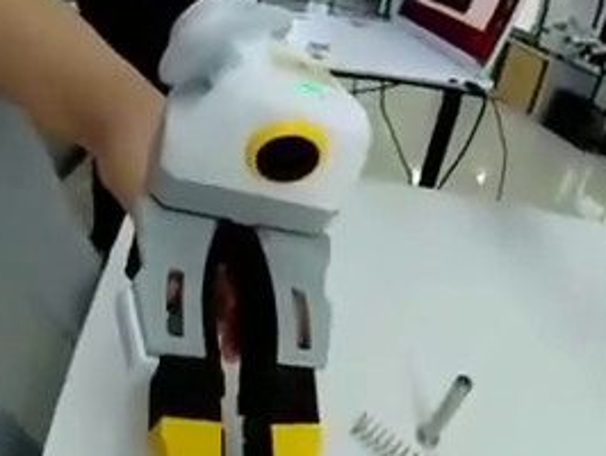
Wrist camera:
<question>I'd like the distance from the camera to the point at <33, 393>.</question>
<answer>26.3 centimeters.</answer>
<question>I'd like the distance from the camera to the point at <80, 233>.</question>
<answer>36.4 centimeters.</answer>
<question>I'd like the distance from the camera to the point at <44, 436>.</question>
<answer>25.7 centimeters.</answer>
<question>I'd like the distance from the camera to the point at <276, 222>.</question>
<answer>19.2 centimeters.</answer>
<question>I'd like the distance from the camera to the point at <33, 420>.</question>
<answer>25.4 centimeters.</answer>
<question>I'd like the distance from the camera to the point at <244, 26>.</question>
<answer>16.1 centimeters.</answer>
